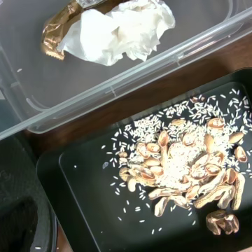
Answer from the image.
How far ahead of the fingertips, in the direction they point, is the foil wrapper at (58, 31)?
~19.0 cm.
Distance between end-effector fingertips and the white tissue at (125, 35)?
~17.1 cm.
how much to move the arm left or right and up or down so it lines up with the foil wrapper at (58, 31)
9.3 cm left; 6.2 cm up.
